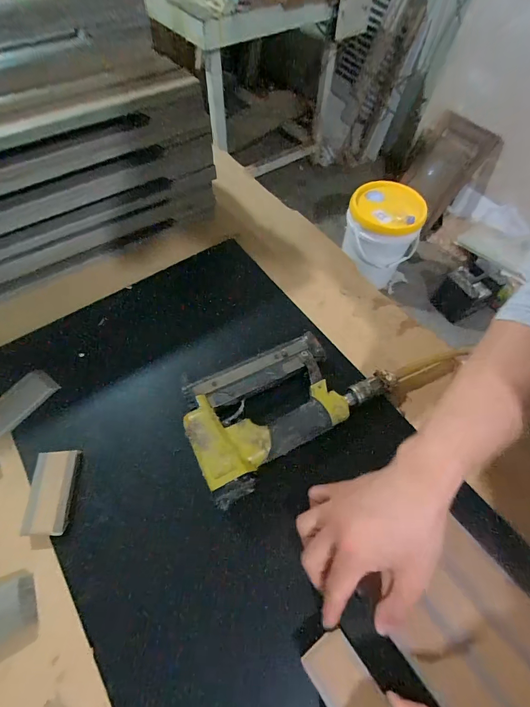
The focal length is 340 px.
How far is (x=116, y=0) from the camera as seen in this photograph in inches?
15.67

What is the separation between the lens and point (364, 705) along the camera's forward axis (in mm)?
263

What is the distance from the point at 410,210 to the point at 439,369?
3.665 feet

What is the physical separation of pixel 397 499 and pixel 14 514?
37.3cm

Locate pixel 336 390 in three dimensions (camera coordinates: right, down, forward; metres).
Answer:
(0.083, 0.043, 0.394)

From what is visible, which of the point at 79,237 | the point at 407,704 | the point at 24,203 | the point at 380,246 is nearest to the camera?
the point at 407,704

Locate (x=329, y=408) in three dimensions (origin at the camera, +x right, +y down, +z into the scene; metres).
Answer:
(0.072, 0.061, 0.374)

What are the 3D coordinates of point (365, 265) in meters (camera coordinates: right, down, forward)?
(0.437, -0.385, 1.471)

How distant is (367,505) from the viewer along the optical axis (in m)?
0.284

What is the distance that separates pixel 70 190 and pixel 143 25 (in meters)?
0.229

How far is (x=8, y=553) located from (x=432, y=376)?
1.649ft

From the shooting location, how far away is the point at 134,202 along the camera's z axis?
0.466 m

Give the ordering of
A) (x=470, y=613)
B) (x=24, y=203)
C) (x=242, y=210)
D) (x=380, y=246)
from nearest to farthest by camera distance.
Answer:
(x=470, y=613)
(x=24, y=203)
(x=242, y=210)
(x=380, y=246)

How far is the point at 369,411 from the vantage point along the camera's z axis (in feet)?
1.282

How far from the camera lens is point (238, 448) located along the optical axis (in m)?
0.347

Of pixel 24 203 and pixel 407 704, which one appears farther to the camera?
pixel 24 203

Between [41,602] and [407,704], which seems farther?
[41,602]

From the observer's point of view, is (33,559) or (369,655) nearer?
(369,655)

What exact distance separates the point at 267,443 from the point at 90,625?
226mm

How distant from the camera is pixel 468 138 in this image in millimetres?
1671

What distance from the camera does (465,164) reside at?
62.68 inches

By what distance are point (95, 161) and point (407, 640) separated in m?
0.584

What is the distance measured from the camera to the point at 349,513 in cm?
28.7
